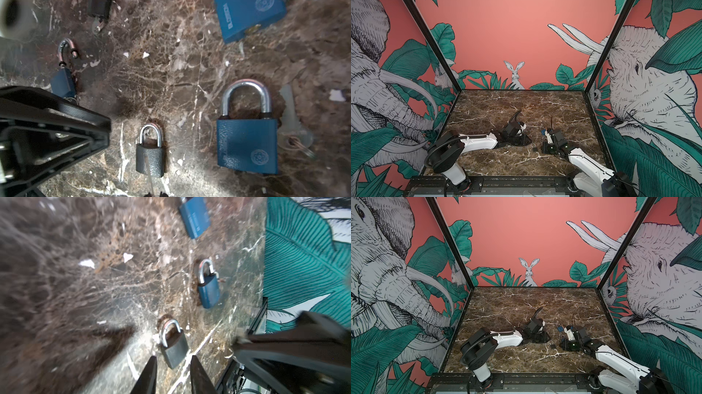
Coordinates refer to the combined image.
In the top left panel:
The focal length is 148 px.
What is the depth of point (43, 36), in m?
0.278
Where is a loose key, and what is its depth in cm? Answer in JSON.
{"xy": [292, 117], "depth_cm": 9.9}
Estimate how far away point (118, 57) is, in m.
0.182
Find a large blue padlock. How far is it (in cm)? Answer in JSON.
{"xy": [247, 145], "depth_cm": 10.3}
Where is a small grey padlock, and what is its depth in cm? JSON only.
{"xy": [156, 161], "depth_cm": 14.6}
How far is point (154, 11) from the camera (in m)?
0.154
